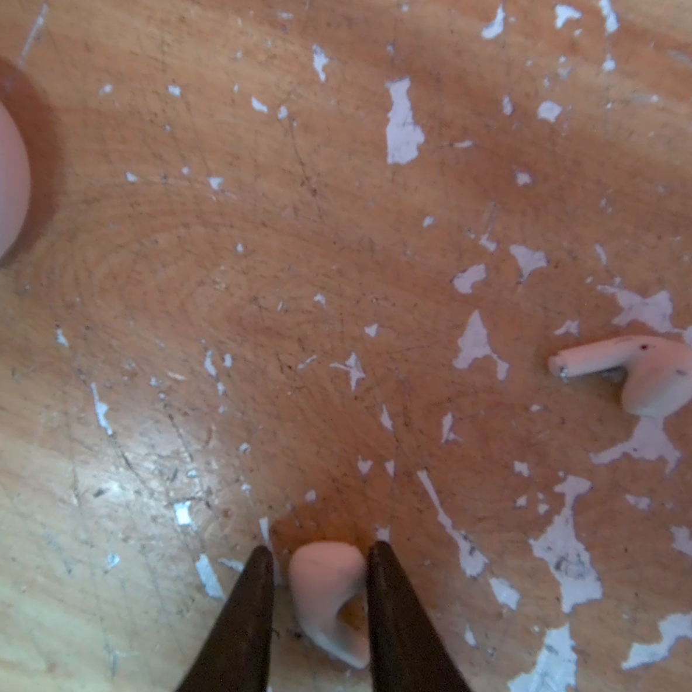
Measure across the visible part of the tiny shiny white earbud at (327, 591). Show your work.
Actual size ~ 2.7 cm
Edge pixels: (325, 540), (330, 655)
Size in pixels = sqrt((330 - 325)**2 + (655 - 540)**2) = 115 px
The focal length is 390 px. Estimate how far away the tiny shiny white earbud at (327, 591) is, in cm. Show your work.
Distance = focal length * actual size / size in pixels = 390 * 2.7 / 115 = 9.2 cm
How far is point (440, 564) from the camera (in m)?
0.100
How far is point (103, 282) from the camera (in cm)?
9.7
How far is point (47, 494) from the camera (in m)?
0.097
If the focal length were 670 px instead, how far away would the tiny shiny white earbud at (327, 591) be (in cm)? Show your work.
Distance = focal length * actual size / size in pixels = 670 * 2.7 / 115 = 15.7 cm
